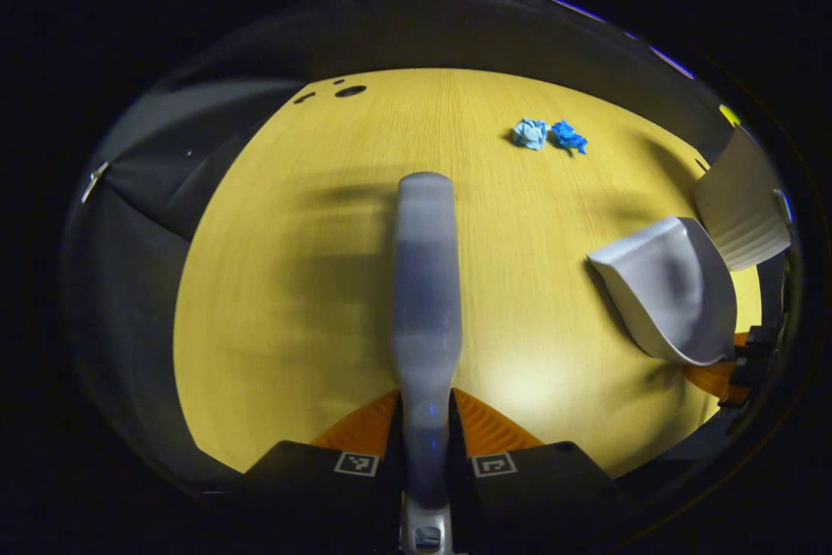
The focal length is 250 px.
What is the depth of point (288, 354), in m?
0.157
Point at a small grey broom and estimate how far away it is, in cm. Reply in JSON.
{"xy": [424, 285], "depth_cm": 12.7}
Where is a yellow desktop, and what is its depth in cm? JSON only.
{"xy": [289, 277], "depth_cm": 17.4}
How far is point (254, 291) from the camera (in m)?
0.170
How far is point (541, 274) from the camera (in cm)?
17.7
